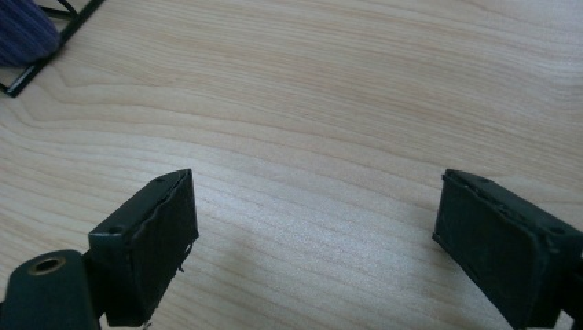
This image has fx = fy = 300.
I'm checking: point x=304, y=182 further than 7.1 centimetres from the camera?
yes

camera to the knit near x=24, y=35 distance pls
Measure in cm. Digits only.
16.4

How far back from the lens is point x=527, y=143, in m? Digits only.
0.116

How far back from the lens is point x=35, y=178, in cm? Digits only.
14.5

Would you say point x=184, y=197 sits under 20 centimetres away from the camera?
yes

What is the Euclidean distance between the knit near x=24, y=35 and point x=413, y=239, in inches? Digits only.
8.8

